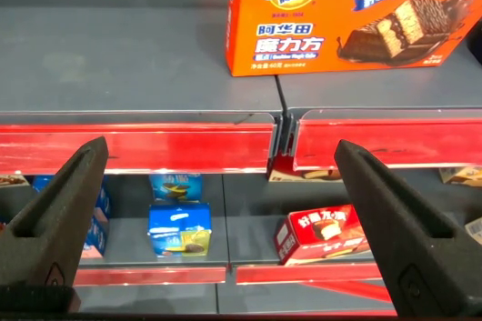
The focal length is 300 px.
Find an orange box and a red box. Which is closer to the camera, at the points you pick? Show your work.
Orange box: pixel (297, 33), depth: about 21.3 cm
Red box: pixel (319, 235), depth: about 48.7 cm
Comparison: 21.3 < 48.7
Answer: orange box
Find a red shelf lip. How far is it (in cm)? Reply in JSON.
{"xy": [142, 275], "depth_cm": 57.2}
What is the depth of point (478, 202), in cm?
65.3
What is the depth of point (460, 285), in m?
0.07
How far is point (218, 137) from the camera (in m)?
0.22
